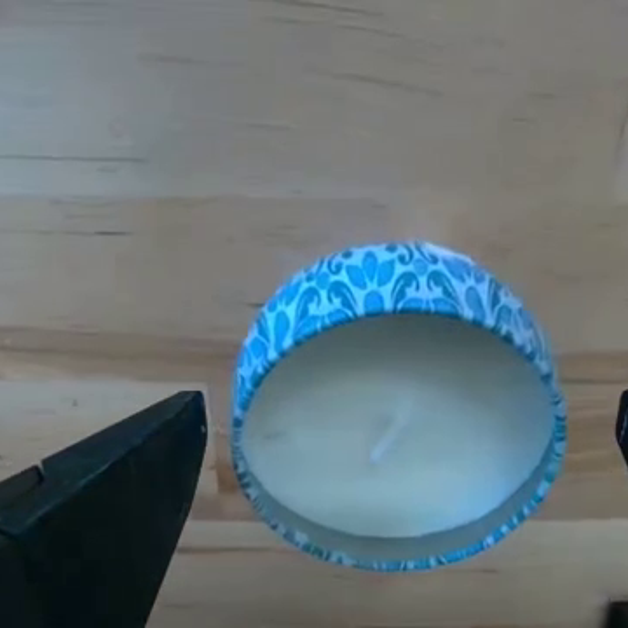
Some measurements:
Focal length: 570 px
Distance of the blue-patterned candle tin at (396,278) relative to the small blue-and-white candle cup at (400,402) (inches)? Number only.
1
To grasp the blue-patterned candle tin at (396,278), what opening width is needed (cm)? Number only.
6
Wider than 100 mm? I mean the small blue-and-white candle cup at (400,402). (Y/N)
N
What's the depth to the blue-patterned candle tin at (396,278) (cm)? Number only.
10
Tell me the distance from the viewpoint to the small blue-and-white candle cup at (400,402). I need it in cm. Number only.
11
